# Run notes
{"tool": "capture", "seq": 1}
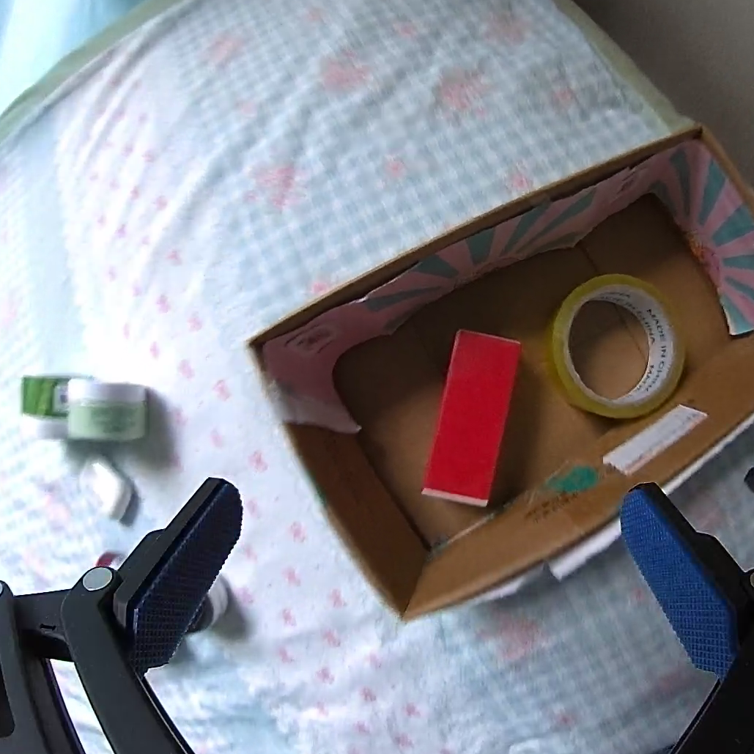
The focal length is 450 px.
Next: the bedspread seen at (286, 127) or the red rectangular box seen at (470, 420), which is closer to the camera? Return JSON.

{"answer": "red rectangular box"}

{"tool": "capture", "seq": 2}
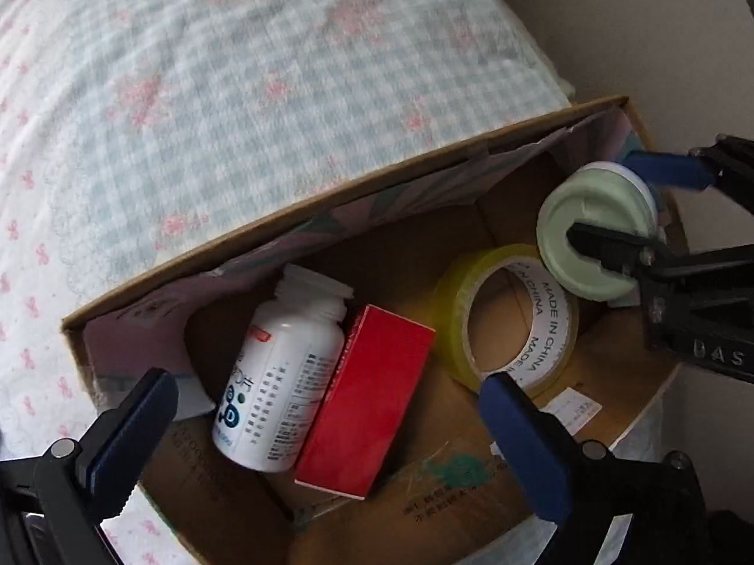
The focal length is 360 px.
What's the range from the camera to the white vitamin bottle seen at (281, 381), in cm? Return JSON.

{"answer_cm": 16.2}

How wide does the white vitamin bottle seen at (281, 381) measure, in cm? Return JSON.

{"answer_cm": 4.7}

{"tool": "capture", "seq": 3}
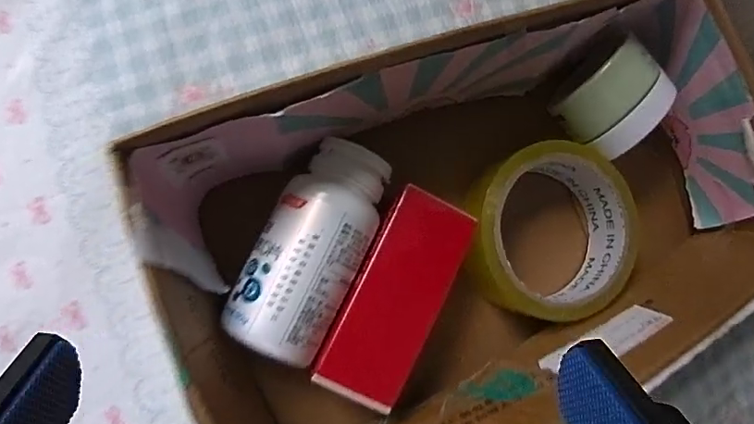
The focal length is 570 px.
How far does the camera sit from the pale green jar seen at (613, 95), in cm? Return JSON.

{"answer_cm": 26.7}

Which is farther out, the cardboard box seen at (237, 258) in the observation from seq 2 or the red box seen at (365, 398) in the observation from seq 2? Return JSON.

{"answer": "red box"}

